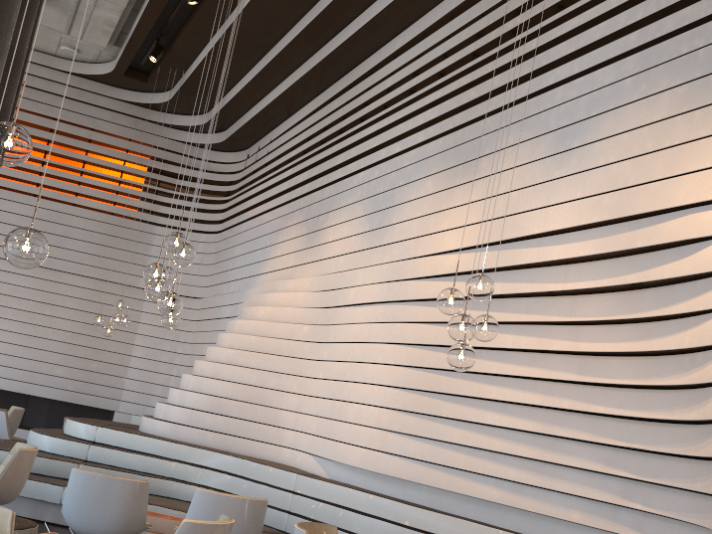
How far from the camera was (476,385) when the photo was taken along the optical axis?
20.9 ft

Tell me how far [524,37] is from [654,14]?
1.52 metres

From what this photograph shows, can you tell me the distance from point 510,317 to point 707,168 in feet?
6.41

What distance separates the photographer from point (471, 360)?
16.2ft

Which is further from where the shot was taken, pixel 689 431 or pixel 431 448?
pixel 431 448

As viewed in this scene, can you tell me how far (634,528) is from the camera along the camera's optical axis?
533 cm

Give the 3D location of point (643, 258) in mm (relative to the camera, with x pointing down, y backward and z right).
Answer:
(-51, -4874, 1620)

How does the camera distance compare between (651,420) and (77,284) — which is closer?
(651,420)

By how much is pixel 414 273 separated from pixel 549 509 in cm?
228

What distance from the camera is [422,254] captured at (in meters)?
7.18

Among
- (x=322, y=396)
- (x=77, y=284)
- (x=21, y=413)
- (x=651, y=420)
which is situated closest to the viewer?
(x=651, y=420)

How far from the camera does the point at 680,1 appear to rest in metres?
5.02

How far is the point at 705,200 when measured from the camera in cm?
439

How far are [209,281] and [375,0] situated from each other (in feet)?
19.9

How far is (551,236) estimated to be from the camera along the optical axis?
5.65 m

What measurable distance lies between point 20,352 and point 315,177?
6308mm

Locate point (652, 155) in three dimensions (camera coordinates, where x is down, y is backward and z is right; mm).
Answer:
(-619, -4853, 1653)

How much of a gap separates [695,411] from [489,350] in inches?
79.0

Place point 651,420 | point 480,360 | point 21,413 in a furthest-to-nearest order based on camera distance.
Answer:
point 21,413, point 480,360, point 651,420

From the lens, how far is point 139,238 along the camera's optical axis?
14.3 meters

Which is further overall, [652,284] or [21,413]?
[21,413]

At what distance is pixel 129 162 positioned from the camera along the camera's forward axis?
14.6 m

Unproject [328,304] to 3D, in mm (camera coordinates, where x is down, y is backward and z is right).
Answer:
(381, -8777, -270)
